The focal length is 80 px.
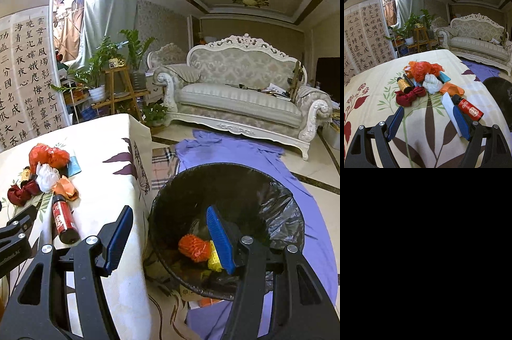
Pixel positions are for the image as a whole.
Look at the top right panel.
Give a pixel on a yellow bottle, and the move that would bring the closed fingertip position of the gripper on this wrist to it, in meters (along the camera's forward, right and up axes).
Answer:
(403, 85), offset (0.065, -0.061, 0.036)

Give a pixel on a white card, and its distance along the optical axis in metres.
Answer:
(448,104), 0.146 metres

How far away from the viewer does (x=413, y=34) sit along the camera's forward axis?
3.955 feet

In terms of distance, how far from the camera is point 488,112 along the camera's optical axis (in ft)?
0.405

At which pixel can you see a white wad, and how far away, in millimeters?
(433, 84), 172 millimeters

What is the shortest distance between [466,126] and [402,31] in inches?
58.87

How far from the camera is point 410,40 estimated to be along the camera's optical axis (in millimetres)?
1181

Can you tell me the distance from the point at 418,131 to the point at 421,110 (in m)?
0.046

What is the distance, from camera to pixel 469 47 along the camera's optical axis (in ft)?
4.135

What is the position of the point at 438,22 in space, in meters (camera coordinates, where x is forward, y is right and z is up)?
(2.685, 0.464, 2.685)

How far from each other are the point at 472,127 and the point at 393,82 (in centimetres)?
25.2

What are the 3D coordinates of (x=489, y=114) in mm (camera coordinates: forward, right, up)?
(119, 129, -62)

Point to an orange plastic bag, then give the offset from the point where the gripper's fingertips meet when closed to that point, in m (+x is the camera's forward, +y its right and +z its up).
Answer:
(423, 70), offset (0.046, -0.010, 0.069)

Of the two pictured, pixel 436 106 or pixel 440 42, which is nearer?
pixel 436 106

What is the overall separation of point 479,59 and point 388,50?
164.4cm

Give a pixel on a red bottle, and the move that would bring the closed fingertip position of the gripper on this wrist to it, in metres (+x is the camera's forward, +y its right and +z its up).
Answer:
[469,108], offset (-0.009, 0.073, -0.003)

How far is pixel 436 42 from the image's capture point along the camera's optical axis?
8.500ft

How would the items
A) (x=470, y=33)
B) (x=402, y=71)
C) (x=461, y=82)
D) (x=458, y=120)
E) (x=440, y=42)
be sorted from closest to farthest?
1. (x=458, y=120)
2. (x=461, y=82)
3. (x=402, y=71)
4. (x=470, y=33)
5. (x=440, y=42)

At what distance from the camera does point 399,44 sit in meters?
1.310

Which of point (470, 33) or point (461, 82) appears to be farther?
point (470, 33)

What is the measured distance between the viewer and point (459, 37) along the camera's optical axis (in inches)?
55.47

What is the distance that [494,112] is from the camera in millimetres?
118
